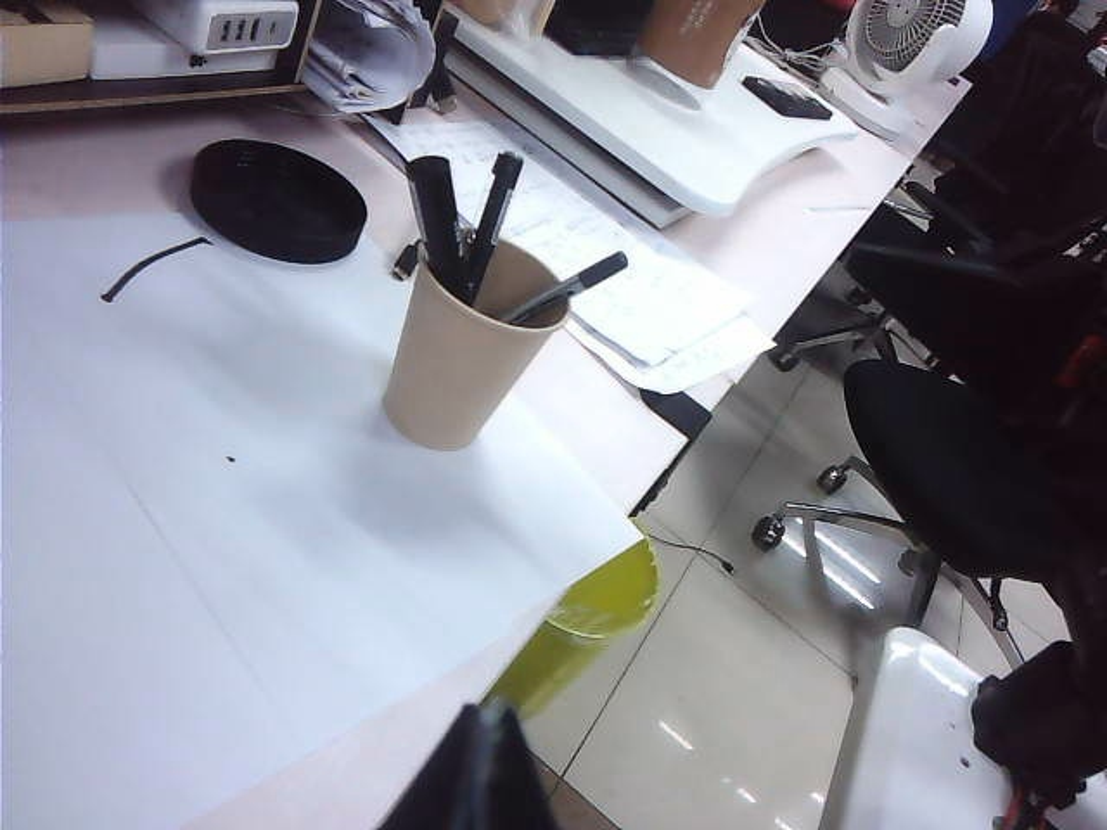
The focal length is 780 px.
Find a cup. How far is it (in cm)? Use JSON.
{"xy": [462, 358], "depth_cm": 35.2}
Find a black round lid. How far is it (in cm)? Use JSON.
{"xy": [270, 197], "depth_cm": 48.0}
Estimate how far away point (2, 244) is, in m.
0.365
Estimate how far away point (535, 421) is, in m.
0.452
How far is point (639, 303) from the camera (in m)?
0.609
